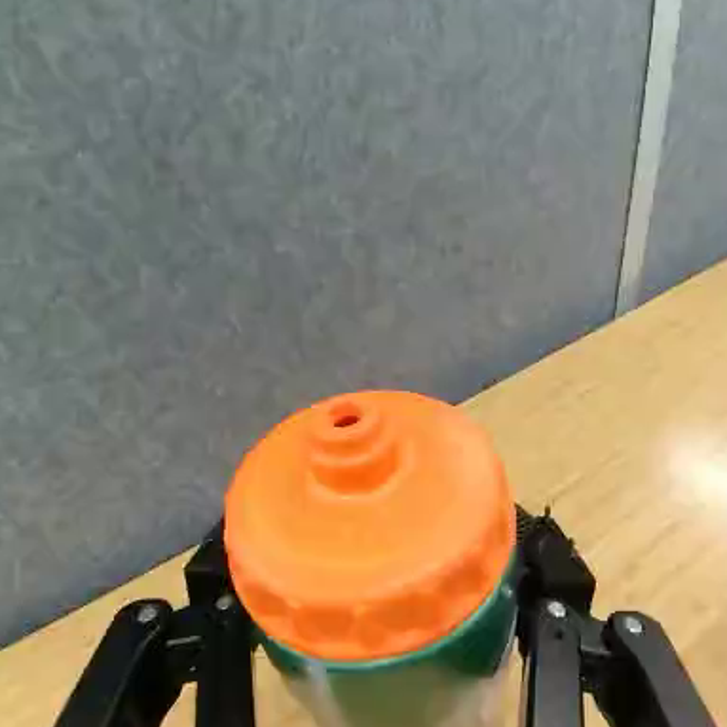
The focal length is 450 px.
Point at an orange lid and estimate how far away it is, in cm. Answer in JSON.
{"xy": [369, 511], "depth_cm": 9.3}
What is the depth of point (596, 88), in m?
0.427
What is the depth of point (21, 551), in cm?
34.2
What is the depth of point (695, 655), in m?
0.265
